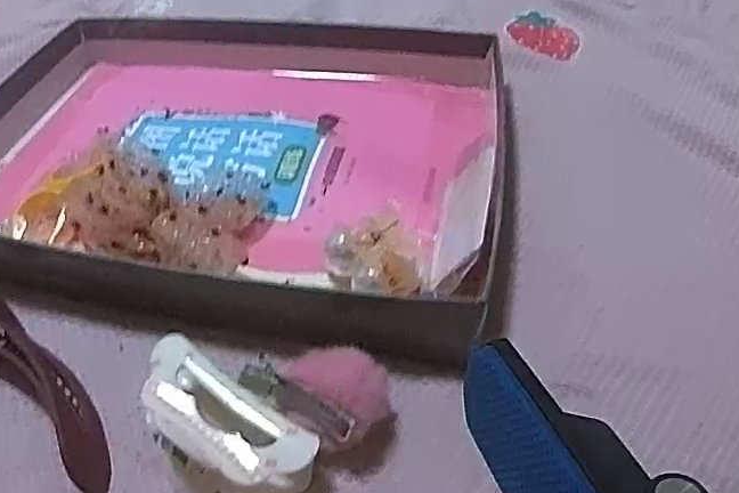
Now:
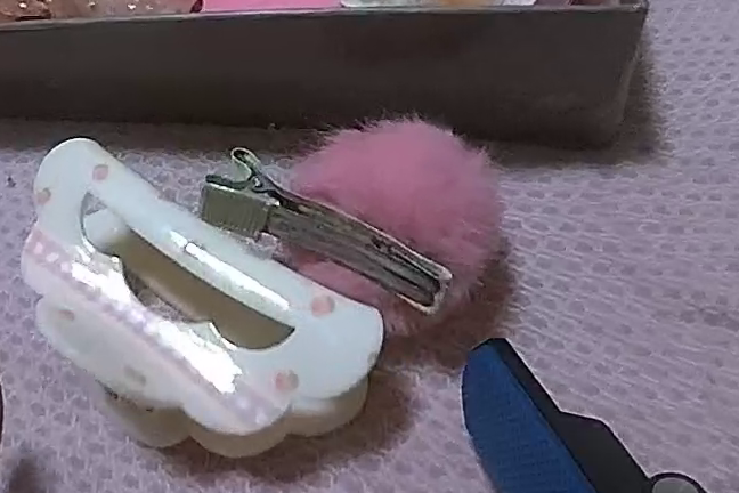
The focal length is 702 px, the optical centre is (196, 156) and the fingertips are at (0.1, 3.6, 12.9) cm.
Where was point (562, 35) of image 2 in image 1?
[439, 312]
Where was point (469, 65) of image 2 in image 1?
[387, 321]
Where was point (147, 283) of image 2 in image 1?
[206, 411]
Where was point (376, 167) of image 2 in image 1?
[327, 369]
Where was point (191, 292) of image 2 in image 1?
[230, 417]
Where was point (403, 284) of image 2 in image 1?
[331, 426]
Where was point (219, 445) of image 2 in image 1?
out of view
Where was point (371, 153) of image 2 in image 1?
[325, 362]
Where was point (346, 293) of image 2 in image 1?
[303, 427]
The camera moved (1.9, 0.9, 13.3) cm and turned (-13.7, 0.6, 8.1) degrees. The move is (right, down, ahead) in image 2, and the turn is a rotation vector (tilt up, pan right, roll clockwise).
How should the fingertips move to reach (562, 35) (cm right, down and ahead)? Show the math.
In image 1: (439, 312)
Lens distortion: too large to triangulate
Estimated depth: about 12.4 cm
Right of the camera: about 7.2 cm
Down from the camera: about -2.4 cm
Offset = (right, down, depth) - fingertips = (7.2, -2.4, 12.4) - (0.1, 3.6, 12.9) = (7.1, -6.0, -0.5) cm
Would closing now pinch that exact spot? no
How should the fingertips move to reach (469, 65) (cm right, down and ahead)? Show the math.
In image 1: (387, 321)
Lens distortion: large, but it has little effect on this depth
With the camera's turn undone = (387, 321) rotated by (13.7, -0.6, -8.1) degrees = (384, 123)
Disparity in x = 384 - 469 = -85 px
Pixels from centre = 384 - 196 = 188 px
Depth = (focal length * move right - pixels from centre * move ahead) / disparity = (702 * 1.9 - 188 * 13.3) / (-85) = (1333.8 - 2500.4) / (-85) = -1166.6 / (-85) = 13.7 cm
Right of the camera: about 5.7 cm
Down from the camera: about -1.9 cm
Offset = (right, down, depth) - fingertips = (5.7, -1.9, 13.7) - (0.1, 3.6, 12.9) = (5.6, -5.5, 0.8) cm
Would closing now pinch that exact spot? no
